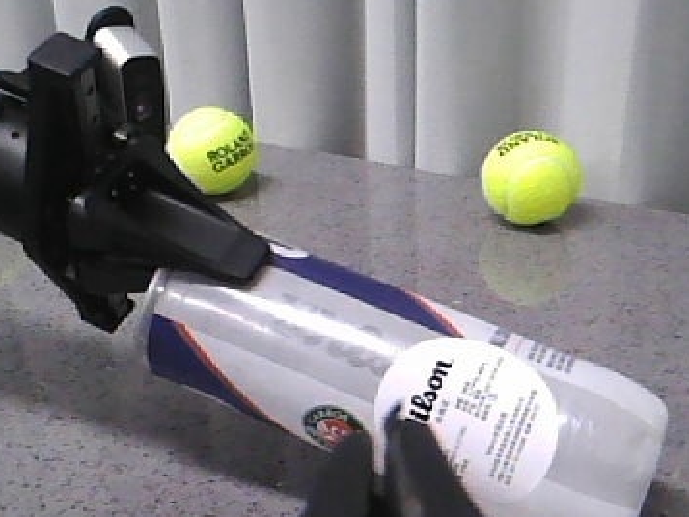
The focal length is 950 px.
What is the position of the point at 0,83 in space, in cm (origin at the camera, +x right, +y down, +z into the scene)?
(-14.8, -7.5, 41.4)

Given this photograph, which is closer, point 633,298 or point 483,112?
point 633,298

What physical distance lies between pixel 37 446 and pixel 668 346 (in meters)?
0.338

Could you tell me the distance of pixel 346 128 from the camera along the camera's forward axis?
83.4cm

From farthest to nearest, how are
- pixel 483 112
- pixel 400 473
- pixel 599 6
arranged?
pixel 483 112 → pixel 599 6 → pixel 400 473

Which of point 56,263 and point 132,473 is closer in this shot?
point 56,263

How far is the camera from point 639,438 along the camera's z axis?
0.339 m

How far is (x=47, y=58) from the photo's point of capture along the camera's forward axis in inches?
13.93

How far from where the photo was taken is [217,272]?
0.383 m

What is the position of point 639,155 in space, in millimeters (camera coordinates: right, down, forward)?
(220, -77, 703)

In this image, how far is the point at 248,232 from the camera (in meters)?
0.398

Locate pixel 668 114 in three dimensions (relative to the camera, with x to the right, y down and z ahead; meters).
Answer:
(0.238, -0.106, 0.692)

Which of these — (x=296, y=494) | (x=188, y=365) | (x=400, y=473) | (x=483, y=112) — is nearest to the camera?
(x=400, y=473)

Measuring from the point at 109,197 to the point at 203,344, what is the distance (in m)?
0.072

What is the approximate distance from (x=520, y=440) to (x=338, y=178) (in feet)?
1.543

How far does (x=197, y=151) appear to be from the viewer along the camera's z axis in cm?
70.5

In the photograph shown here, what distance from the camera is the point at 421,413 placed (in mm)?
350

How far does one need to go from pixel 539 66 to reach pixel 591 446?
45.4cm

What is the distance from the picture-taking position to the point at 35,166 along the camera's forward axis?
37.5cm

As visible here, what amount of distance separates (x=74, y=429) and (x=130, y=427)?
0.090ft

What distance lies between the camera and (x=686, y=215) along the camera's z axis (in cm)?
69.7

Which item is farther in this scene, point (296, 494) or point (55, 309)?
point (55, 309)

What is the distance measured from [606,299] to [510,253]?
0.273 ft
